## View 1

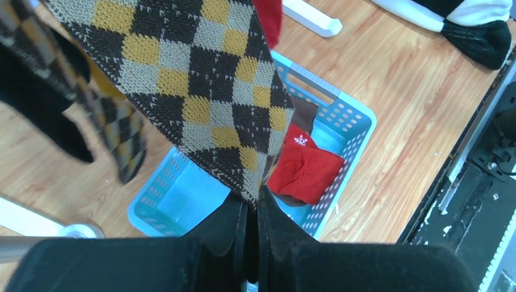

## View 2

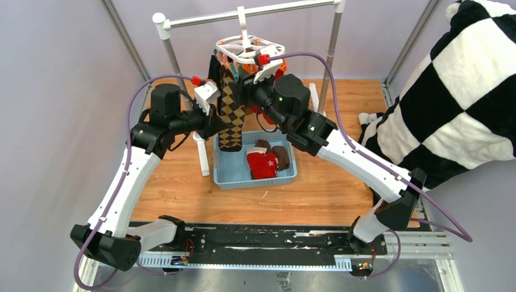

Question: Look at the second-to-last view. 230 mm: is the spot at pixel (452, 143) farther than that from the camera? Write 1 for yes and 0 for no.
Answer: 1

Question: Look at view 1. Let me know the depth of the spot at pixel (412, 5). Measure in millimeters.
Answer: Approximately 549 mm

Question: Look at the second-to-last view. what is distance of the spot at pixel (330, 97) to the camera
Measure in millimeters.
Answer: Approximately 421 mm

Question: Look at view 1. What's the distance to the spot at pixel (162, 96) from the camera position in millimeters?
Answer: Approximately 105 mm

